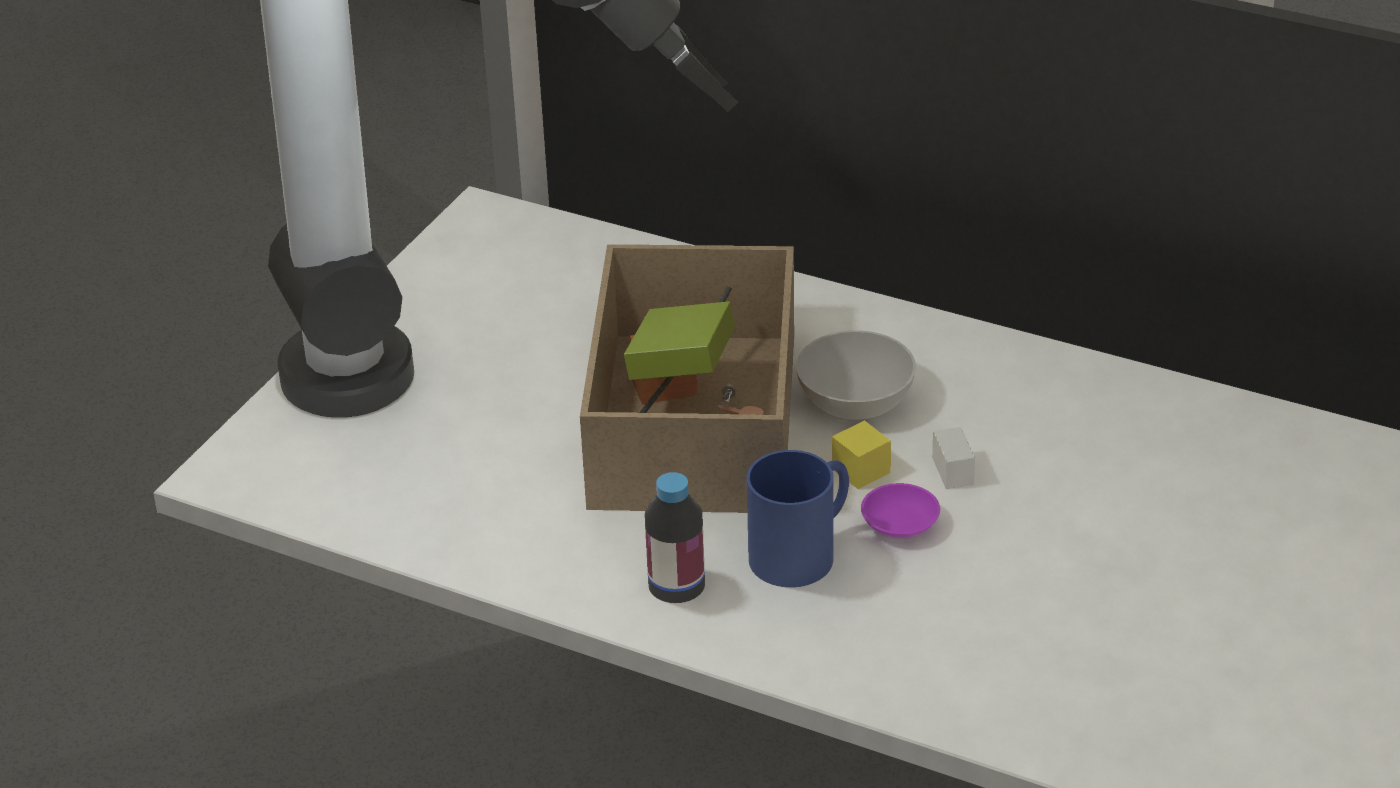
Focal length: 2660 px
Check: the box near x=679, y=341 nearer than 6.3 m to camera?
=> Yes.
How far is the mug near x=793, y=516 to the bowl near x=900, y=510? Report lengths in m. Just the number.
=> 0.18
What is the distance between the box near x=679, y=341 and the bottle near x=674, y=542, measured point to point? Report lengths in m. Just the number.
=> 0.26
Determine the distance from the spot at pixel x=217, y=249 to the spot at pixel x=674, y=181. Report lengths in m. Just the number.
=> 1.59
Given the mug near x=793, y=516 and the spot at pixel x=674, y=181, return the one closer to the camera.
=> mug near x=793, y=516
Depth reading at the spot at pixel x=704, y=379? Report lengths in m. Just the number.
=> 2.86
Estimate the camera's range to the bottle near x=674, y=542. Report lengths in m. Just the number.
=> 2.53
